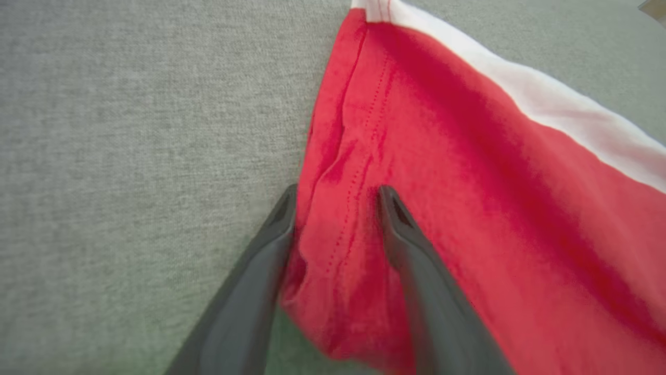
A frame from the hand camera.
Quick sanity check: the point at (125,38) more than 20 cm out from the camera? No
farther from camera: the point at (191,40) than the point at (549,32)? No
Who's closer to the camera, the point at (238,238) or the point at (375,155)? point at (238,238)
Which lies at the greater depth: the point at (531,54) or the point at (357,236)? point at (531,54)
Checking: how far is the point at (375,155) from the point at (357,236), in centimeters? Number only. 3.5
